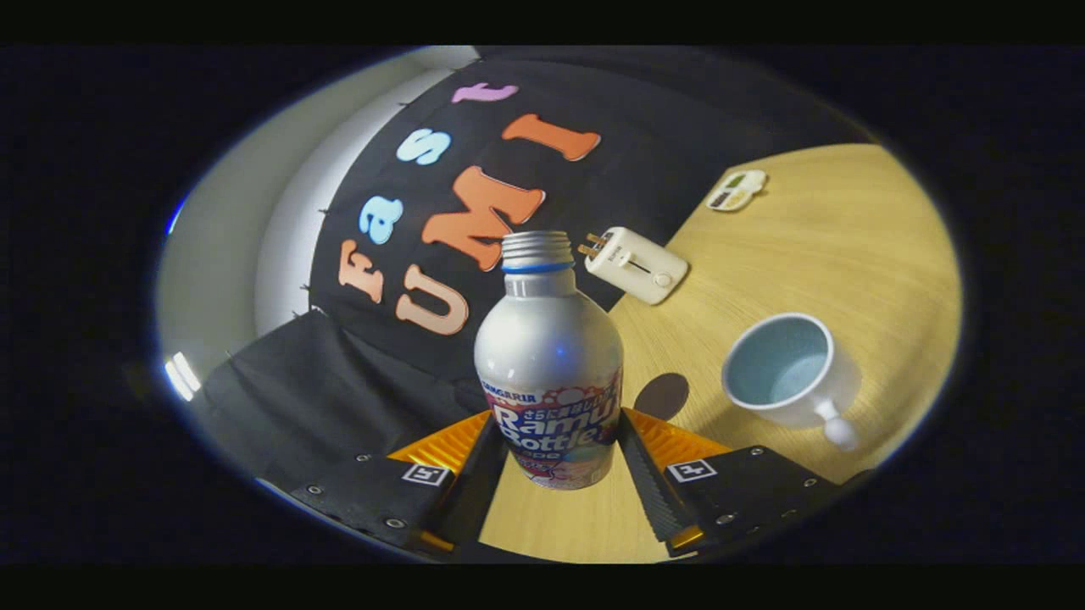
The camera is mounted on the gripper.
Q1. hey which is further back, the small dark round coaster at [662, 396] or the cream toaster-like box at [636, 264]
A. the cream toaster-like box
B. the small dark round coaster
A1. A.

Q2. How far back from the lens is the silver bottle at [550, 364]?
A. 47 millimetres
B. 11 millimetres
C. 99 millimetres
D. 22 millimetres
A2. C.

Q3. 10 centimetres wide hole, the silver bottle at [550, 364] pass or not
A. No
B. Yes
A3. B.

